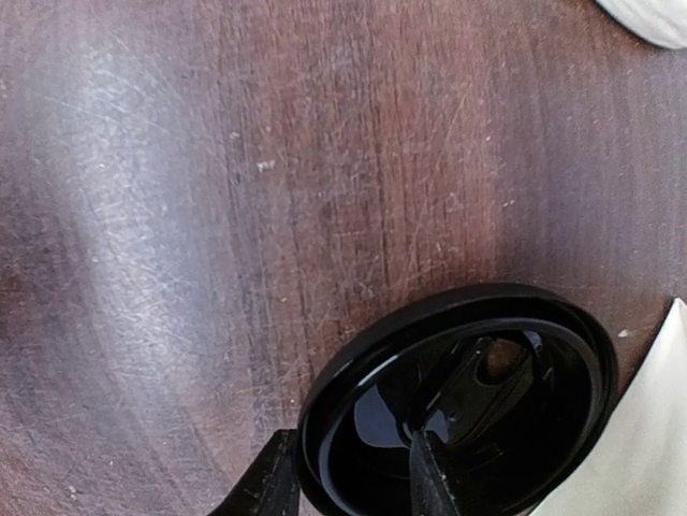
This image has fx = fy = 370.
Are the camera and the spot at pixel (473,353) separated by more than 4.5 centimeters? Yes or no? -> Yes.
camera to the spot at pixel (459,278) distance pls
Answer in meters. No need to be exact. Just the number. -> 0.09
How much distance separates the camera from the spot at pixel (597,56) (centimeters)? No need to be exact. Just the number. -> 8
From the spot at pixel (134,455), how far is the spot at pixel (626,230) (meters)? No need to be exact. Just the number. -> 0.18
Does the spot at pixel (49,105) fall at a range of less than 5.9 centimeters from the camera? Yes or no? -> No.
